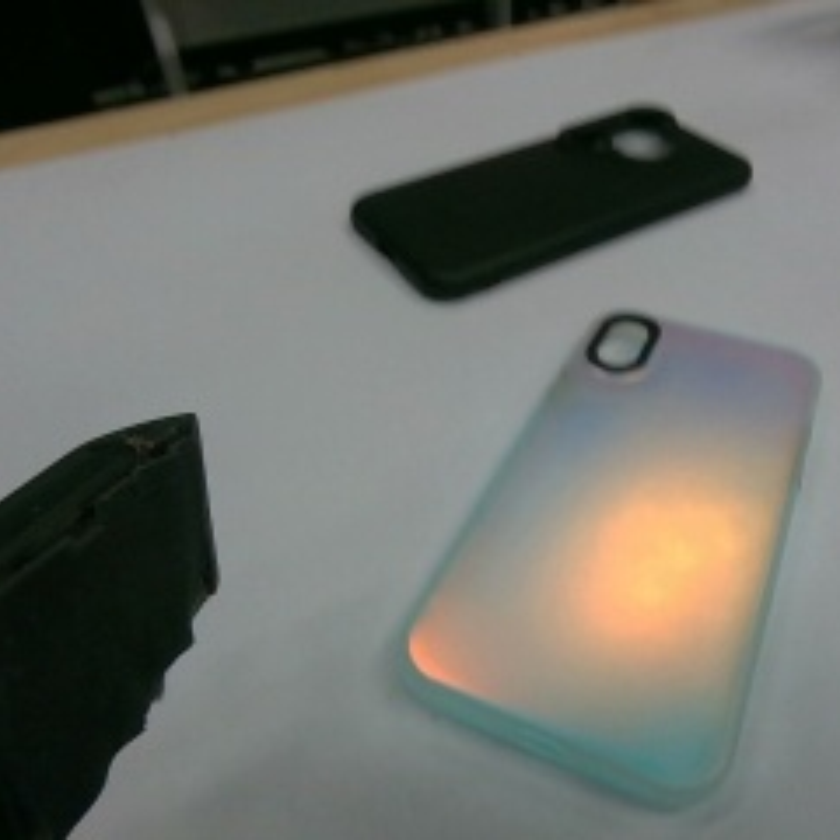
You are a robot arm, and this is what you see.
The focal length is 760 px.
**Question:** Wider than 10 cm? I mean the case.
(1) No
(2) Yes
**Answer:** 1

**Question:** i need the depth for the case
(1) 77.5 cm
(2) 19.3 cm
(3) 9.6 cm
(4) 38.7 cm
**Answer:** 2

